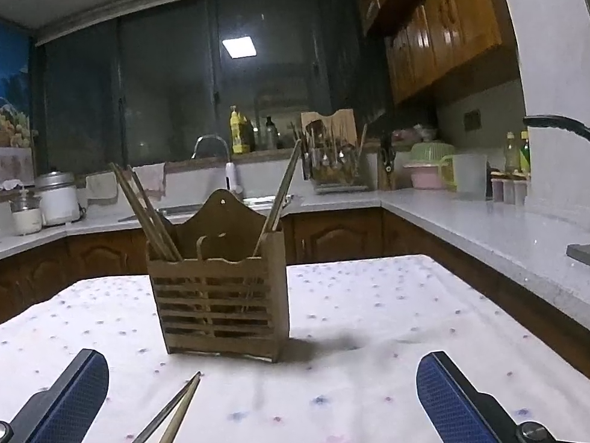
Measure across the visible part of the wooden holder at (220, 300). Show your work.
Actual span ~ 18.4 cm
Edge pixels: (218, 191), (218, 354)
Span in pixels = 354 - 191 = 163 px
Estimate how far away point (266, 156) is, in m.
1.880
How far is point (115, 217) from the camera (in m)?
1.735
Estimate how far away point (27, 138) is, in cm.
211.6
